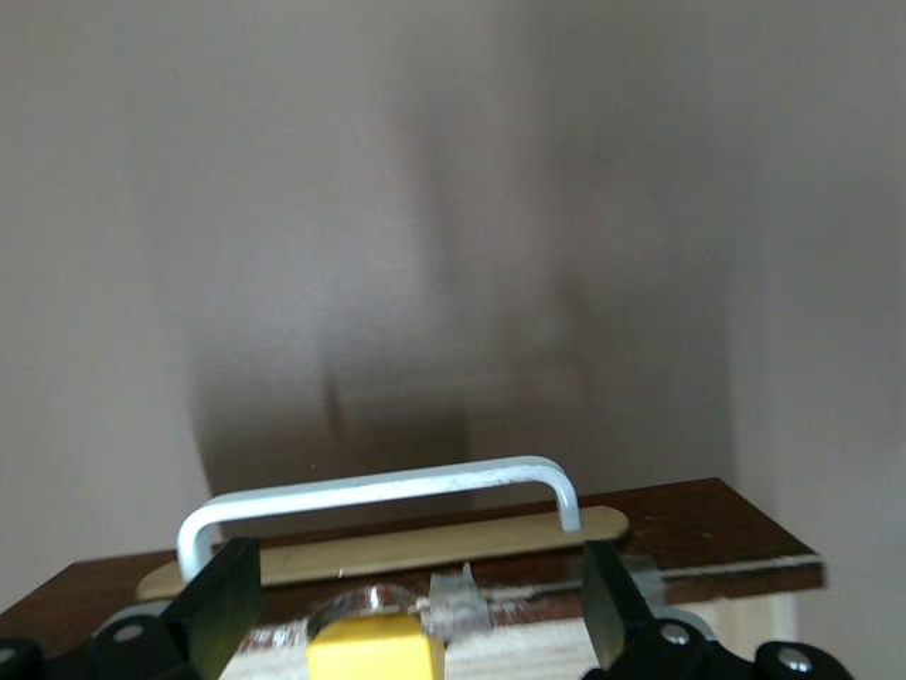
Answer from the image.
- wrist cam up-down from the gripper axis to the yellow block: Down 6 cm
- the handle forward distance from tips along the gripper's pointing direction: 6 cm
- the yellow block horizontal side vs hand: Left
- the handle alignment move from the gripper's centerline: Right 4 cm; up 1 cm
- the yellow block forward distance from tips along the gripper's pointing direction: 4 cm
